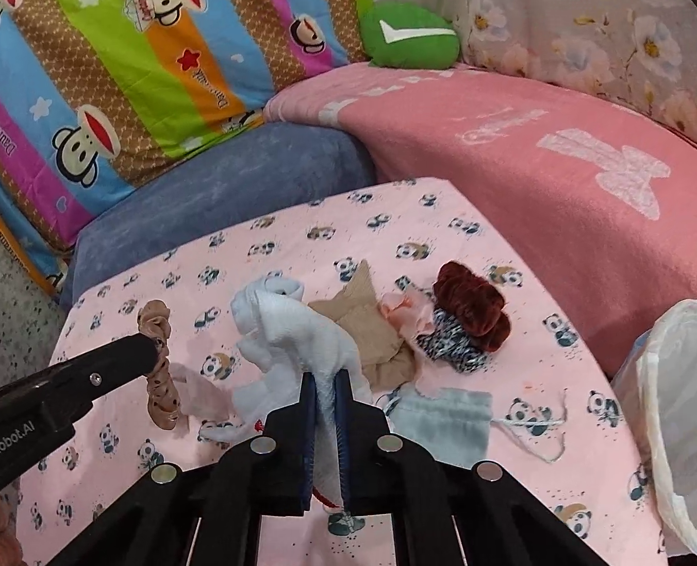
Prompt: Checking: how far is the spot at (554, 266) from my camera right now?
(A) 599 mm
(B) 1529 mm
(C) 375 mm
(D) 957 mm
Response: (C) 375 mm

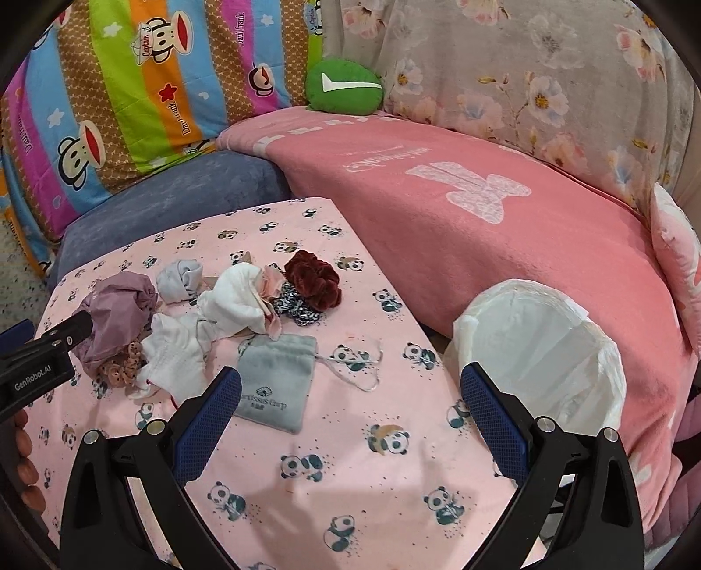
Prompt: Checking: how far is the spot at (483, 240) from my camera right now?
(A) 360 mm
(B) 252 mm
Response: (A) 360 mm

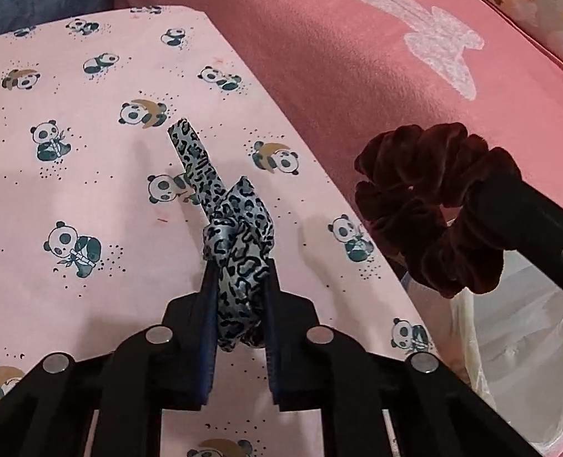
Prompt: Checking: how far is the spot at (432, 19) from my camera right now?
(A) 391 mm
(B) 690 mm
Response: (A) 391 mm

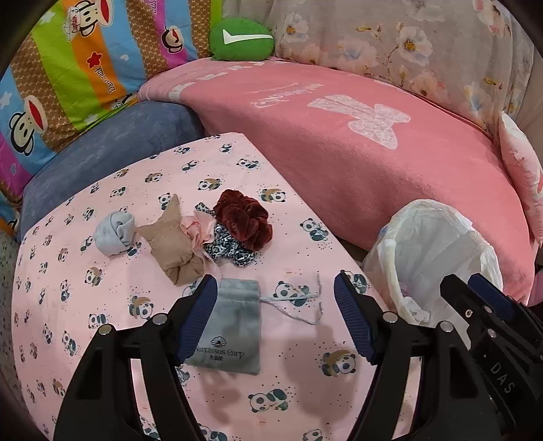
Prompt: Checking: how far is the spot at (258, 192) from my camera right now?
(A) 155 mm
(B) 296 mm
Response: (B) 296 mm

